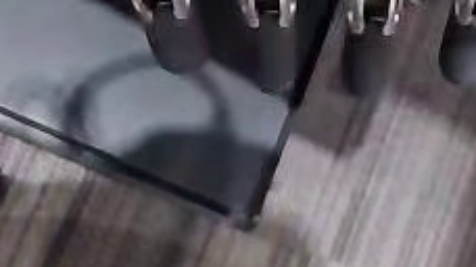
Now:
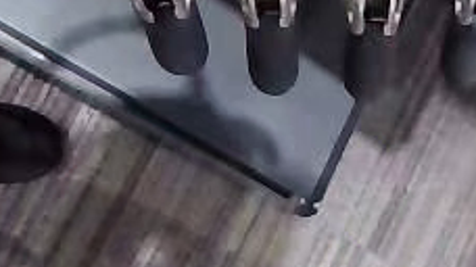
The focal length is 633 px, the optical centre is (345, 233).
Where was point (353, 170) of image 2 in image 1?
[307, 178]
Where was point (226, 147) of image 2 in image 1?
[157, 169]
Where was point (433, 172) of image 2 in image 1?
[391, 173]
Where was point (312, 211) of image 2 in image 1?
[251, 225]
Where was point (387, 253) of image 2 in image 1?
[351, 260]
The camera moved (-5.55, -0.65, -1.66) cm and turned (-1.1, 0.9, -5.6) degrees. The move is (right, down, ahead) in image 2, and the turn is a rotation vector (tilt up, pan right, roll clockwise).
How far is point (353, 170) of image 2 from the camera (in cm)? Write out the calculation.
In image 1: (307, 178)
Lens distortion: small
Corrected for the turn = (307, 178) rotated by (1.1, -0.9, 5.6) degrees = (303, 162)
Parallax in x = 303 - 353 = -50 px
Pixels from centre = 303 - 345 = -42 px
Depth = (focal length * move right - pixels from centre * move ahead) / parallax = (633 * (-5.55) - (-42) * (-1.66)) / (-50) = (-3513.15 - 69.72) / (-50) = -3582.87 / (-50) = 71.7 cm
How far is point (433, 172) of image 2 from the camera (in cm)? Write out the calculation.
In image 1: (391, 173)
Lens distortion: small
Corrected for the turn = (391, 173) rotated by (1.1, -0.9, 5.6) degrees = (387, 165)
Parallax in x = 387 - 433 = -46 px
Pixels from centre = 387 - 345 = 42 px
Depth = (focal length * move right - pixels from centre * move ahead) / parallax = (633 * (-5.55) - 42 * (-1.66)) / (-46) = (-3513.15 - (-69.72)) / (-46) = -3443.43 / (-46) = 74.9 cm
